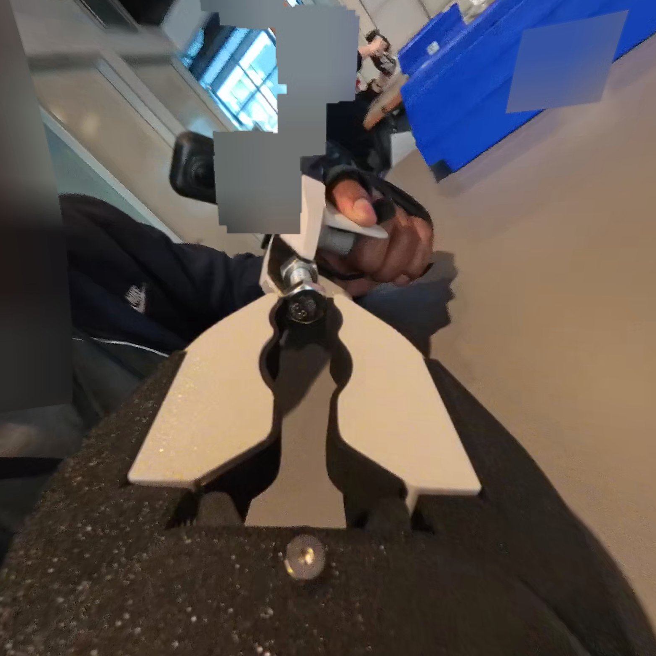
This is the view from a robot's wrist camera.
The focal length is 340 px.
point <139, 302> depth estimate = 14.2 inches.
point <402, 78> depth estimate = 68.0 inches.
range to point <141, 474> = 2.4 inches.
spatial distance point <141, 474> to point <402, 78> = 84.8 inches.
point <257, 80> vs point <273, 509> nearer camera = Point <273, 509>.
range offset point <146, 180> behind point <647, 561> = 93.8 inches.
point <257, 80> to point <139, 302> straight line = 214.0 inches.
